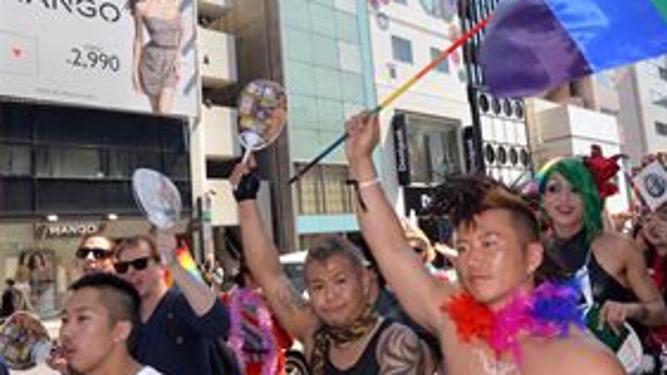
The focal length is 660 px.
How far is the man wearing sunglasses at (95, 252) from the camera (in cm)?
453.9
